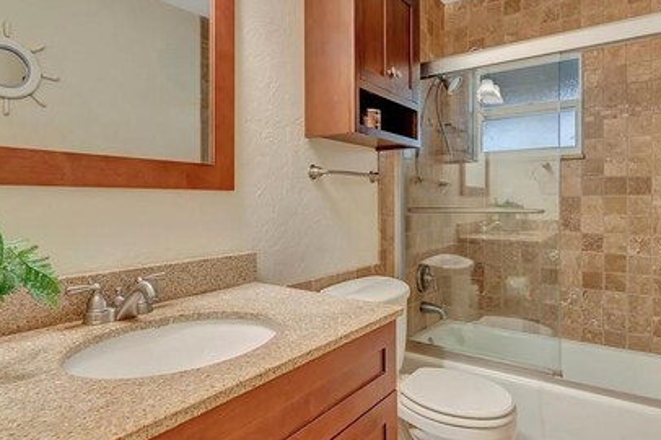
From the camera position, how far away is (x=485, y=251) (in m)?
2.38

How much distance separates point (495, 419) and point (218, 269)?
1029 mm

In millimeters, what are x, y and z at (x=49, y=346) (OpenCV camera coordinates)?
(-542, 242, 842)

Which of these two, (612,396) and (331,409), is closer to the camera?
(331,409)

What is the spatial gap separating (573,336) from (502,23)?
1905mm

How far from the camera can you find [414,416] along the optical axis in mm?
1561

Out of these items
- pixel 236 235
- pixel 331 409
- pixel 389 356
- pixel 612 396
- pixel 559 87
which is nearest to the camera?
pixel 331 409

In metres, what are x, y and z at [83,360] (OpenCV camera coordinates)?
(-0.50, 0.29, 0.89)

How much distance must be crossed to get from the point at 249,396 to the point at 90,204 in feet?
2.17

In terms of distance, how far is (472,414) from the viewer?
4.77ft

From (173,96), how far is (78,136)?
0.95ft

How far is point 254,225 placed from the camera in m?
1.47

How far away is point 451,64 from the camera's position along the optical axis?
7.01 feet

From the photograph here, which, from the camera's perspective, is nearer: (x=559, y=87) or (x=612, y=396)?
(x=612, y=396)

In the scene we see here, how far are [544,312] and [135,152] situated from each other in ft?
6.77

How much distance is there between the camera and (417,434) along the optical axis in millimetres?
1567

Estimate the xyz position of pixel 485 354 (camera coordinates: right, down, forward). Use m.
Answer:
(0.77, 0.66, 2.16)

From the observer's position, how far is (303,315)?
3.38 ft

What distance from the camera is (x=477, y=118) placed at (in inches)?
90.9

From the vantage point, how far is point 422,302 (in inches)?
93.4

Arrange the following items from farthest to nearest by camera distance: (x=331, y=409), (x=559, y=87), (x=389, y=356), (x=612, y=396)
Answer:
1. (x=559, y=87)
2. (x=612, y=396)
3. (x=389, y=356)
4. (x=331, y=409)

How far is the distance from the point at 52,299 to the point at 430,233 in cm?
197
